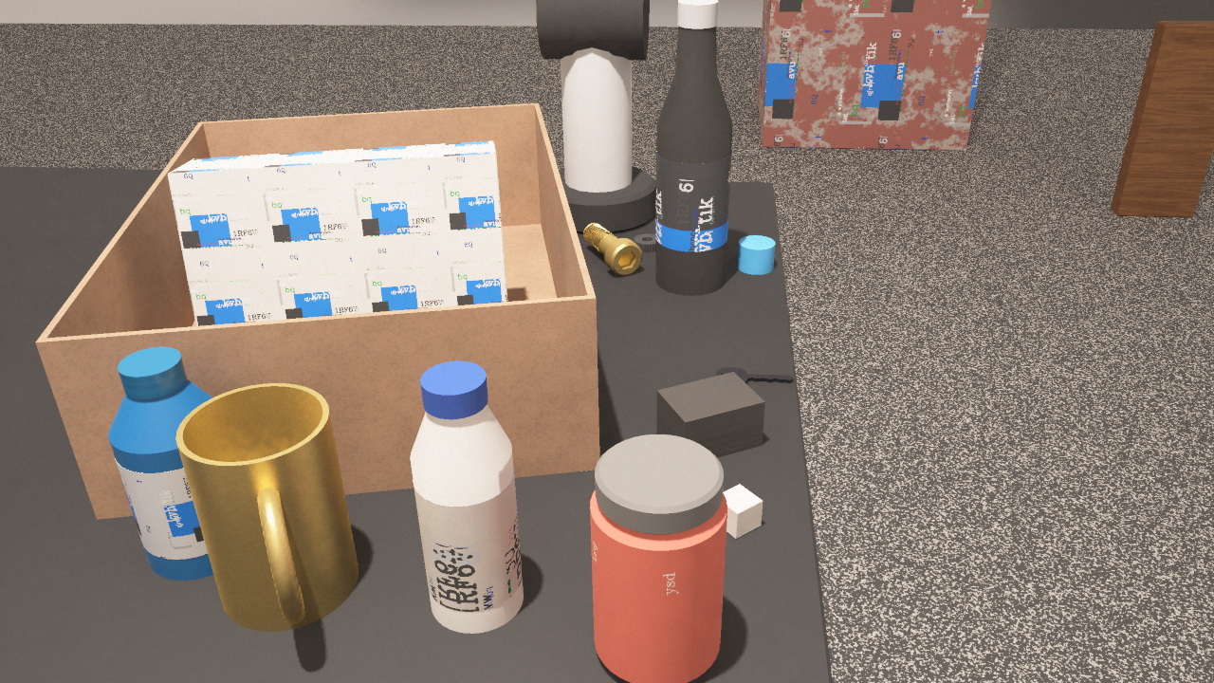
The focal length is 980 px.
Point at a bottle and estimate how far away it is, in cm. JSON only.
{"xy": [159, 461], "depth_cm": 49.6}
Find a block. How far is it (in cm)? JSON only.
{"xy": [712, 414], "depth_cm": 60.7}
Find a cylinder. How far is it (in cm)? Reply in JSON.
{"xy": [756, 254], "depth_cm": 84.6}
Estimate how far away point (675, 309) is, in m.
0.801
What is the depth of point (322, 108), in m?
3.803
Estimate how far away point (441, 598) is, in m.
0.492
